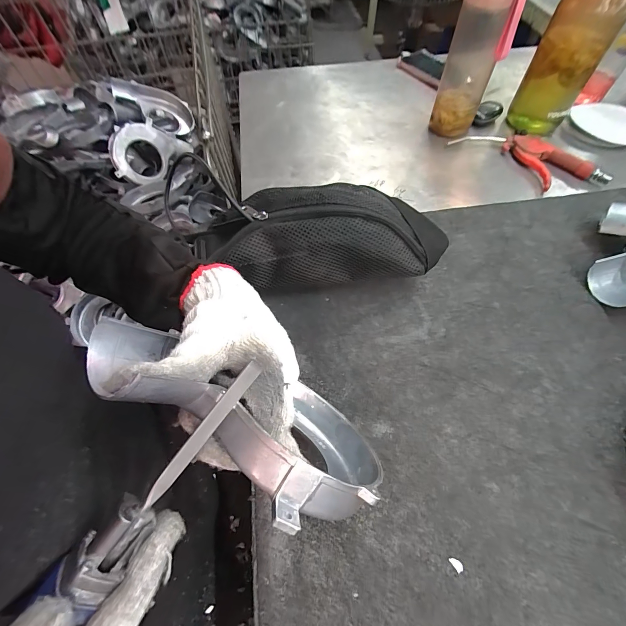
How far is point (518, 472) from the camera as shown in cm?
27.4

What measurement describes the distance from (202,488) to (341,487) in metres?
0.277

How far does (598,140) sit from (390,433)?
61.2 cm

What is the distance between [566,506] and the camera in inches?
10.24

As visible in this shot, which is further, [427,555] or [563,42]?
[563,42]

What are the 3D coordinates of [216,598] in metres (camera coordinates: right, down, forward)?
(-0.110, 0.325, 0.339)

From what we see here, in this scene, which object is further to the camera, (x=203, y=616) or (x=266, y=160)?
(x=266, y=160)

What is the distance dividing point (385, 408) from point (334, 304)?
13.2 cm

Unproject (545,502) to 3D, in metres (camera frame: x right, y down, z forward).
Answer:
(0.198, 0.163, 0.261)

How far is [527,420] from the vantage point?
0.298m

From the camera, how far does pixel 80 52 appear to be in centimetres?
144.8

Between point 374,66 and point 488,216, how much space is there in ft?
1.490

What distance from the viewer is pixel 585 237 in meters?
0.416

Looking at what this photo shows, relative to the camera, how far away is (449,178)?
1.577 feet

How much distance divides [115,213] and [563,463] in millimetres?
457

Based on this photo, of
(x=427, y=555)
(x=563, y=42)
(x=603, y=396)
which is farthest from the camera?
(x=563, y=42)

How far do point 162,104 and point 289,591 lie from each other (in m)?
1.130

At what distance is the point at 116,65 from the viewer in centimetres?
148.7

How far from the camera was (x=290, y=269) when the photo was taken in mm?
354

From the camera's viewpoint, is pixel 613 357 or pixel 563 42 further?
pixel 563 42

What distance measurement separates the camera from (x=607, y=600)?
0.748 ft

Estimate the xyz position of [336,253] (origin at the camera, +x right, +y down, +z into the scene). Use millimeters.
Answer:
(25, -63, 335)

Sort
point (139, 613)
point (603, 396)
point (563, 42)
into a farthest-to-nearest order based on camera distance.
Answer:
point (563, 42) > point (603, 396) > point (139, 613)
